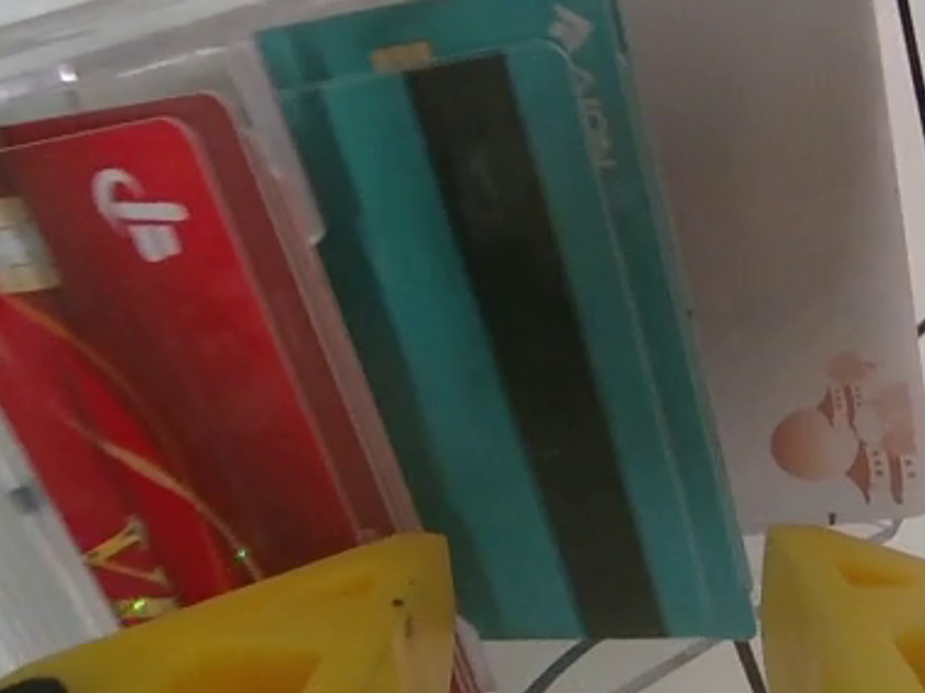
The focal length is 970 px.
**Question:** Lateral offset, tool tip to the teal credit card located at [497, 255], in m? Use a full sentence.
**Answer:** The lateral move that lines the hand up with the teal credit card located at [497, 255] is 0.012m to the left.

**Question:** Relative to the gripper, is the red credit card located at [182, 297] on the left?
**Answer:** yes

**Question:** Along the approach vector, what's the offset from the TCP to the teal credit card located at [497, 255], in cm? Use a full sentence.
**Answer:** In the pointing direction, the distance still to close between the jaws and the teal credit card located at [497, 255] is 2.9cm.

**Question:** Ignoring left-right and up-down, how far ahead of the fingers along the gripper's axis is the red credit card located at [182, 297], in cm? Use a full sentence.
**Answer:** The axial distance from the jaws to the red credit card located at [182, 297] is 1.7cm.

